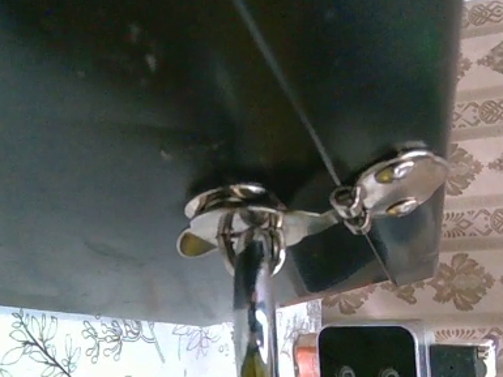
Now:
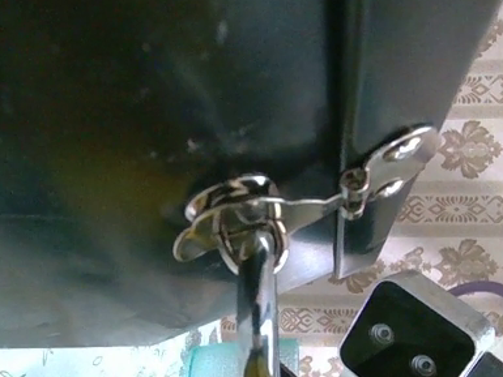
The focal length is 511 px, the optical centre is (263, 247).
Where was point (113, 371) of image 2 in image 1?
out of view
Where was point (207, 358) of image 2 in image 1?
out of view
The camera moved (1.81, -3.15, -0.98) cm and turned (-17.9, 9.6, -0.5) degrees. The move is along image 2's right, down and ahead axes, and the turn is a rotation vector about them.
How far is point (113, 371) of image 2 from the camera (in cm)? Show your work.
Match in image 1: out of view, so can't triangulate
Depth ≈ 31.0 cm
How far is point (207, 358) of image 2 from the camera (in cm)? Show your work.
Match in image 1: out of view, so can't triangulate
Depth ≈ 46.6 cm
